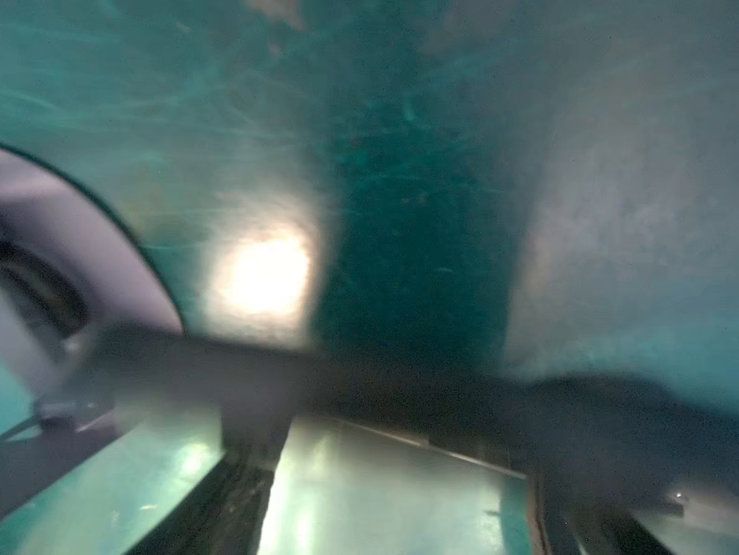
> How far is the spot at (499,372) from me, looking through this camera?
10.3 cm
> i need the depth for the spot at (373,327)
9.8 cm
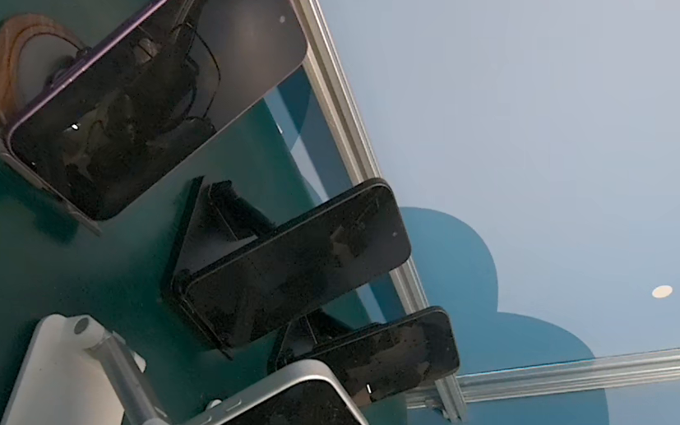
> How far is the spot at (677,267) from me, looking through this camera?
72.9 cm
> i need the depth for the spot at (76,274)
27.6 cm
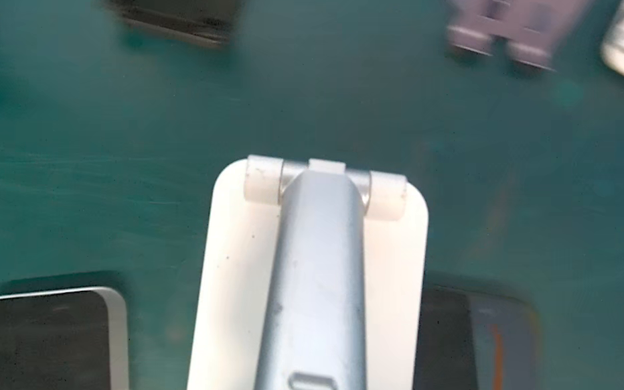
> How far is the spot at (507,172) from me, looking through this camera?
27.0 cm
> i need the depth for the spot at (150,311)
22.7 cm
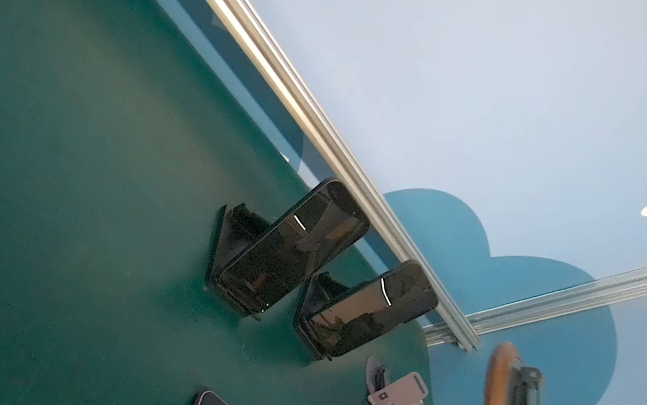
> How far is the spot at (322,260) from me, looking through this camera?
39.7 cm
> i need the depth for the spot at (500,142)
64.8 cm
